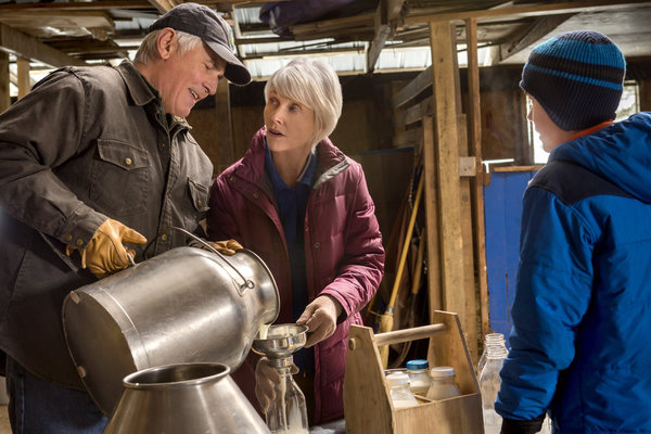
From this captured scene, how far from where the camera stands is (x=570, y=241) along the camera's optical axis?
1.49 meters

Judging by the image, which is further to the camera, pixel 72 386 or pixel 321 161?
pixel 321 161

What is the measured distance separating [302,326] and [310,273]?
0.59 m

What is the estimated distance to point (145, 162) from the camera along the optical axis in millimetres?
1816

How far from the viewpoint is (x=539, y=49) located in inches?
65.5

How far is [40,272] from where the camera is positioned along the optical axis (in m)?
1.64

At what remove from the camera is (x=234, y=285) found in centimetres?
149

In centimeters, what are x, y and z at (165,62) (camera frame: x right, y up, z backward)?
(-47, 45, -190)

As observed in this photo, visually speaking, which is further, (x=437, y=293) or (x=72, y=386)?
(x=437, y=293)

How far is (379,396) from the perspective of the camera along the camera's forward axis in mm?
1595

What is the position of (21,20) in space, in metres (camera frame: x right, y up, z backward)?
(-2.18, 1.41, -4.67)

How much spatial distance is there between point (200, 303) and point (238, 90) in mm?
5978

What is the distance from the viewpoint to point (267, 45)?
6.56 meters

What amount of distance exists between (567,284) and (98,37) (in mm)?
4758

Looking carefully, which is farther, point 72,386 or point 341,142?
point 341,142

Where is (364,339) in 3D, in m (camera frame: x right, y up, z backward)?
(0.10, -0.31, -1.66)

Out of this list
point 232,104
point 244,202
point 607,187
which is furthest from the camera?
point 232,104

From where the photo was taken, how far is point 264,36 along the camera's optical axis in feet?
19.9

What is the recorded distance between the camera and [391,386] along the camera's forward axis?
5.44 ft

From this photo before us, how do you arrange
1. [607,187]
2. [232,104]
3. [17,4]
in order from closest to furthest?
[607,187]
[17,4]
[232,104]

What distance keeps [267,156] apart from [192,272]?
3.22ft

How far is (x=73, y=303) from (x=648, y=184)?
1.30 m

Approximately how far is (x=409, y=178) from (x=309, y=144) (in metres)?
3.92
